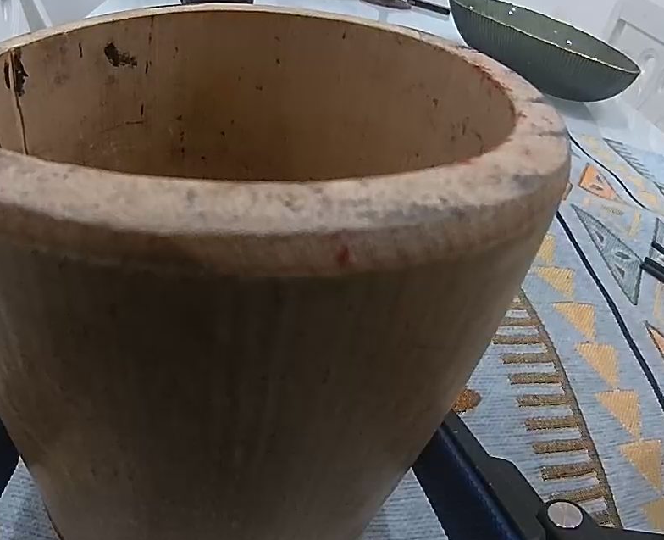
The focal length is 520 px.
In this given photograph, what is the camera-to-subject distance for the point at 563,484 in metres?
0.17

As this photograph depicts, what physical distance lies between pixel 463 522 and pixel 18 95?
116 millimetres

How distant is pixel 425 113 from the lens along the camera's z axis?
100 mm

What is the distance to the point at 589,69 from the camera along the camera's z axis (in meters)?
0.52

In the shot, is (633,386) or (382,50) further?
(633,386)

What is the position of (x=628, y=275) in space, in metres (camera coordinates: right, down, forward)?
(0.190, 0.003, 0.294)

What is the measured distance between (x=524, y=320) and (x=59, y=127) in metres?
0.21

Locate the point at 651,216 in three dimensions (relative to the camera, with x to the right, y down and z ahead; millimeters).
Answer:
(255, -39, 355)

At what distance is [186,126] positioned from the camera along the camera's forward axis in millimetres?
118

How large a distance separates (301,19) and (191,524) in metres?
0.10

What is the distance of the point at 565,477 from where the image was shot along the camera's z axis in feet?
0.57

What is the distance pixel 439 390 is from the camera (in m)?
0.07

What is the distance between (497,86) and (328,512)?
72 millimetres

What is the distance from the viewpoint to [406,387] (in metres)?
0.06

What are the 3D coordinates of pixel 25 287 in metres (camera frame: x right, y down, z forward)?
(-0.027, 0.002, 0.040)

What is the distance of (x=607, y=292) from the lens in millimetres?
274

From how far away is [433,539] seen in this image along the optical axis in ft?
0.49

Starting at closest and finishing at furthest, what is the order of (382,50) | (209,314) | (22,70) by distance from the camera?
(209,314), (22,70), (382,50)

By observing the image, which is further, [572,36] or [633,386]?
[572,36]

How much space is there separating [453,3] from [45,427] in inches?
26.45

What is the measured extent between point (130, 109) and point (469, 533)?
11.4 centimetres

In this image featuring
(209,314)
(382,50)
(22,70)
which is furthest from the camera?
(382,50)
